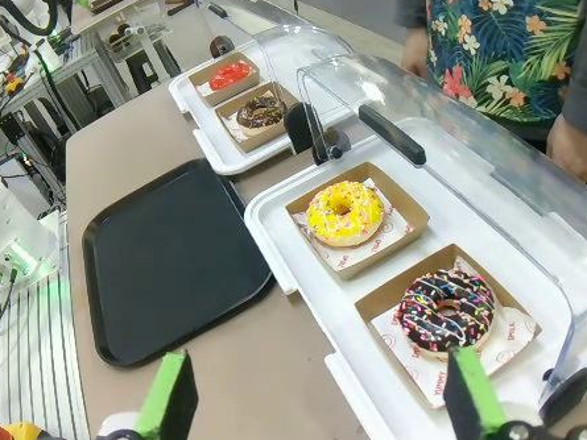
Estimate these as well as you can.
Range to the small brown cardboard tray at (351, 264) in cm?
54.5 centimetres
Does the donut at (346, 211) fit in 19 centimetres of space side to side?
yes
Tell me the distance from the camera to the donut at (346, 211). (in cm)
58.6 centimetres
